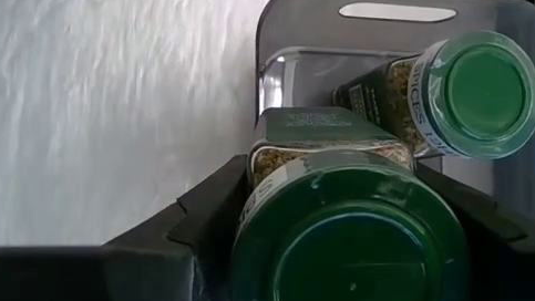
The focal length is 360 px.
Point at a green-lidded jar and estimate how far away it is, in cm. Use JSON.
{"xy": [350, 239], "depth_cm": 6.1}
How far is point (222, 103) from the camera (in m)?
0.21
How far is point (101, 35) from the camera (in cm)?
20.4
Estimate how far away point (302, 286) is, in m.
0.06
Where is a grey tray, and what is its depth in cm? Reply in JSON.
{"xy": [321, 47], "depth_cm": 15.4}
